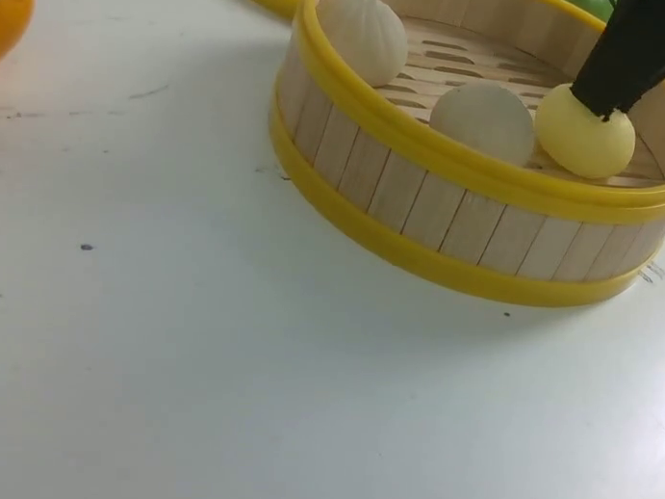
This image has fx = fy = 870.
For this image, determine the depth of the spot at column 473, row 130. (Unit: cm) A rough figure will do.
39
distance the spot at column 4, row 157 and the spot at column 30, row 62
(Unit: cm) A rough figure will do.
7
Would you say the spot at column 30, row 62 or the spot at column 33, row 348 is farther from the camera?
spot at column 30, row 62
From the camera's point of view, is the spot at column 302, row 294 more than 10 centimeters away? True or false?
true
